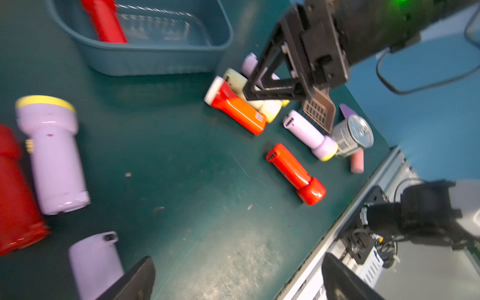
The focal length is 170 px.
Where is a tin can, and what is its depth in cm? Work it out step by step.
Location: (352, 134)
Endpoints: (344, 120), (357, 151)
Size in pixels = sqrt((357 - 344)^2 + (151 - 120)^2) = 34 px
Real size: about 6.7 cm
Distance = focal length * real size / size in pixels = 170 * 6.7 / 34 = 33.5 cm
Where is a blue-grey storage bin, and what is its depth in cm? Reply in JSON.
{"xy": [179, 33], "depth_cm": 32.3}
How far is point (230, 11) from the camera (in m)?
0.398
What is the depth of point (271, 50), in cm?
15.2
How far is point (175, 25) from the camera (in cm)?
32.6
